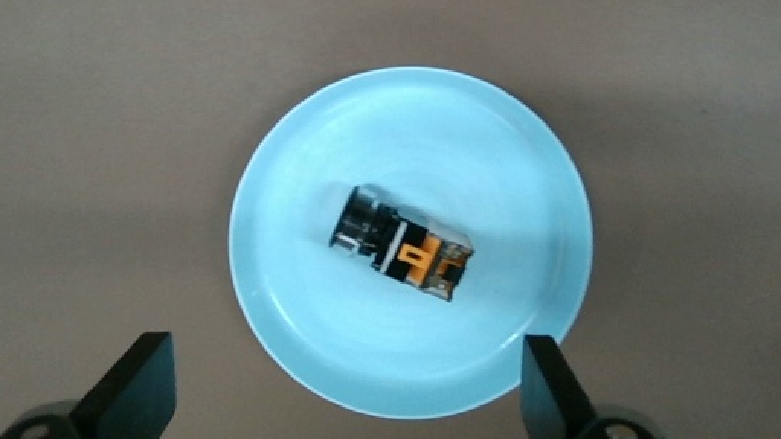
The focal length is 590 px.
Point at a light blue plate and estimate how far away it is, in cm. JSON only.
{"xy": [452, 148], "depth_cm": 30.9}
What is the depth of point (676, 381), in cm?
32.9
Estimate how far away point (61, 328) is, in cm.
32.8
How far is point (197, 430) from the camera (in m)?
0.334
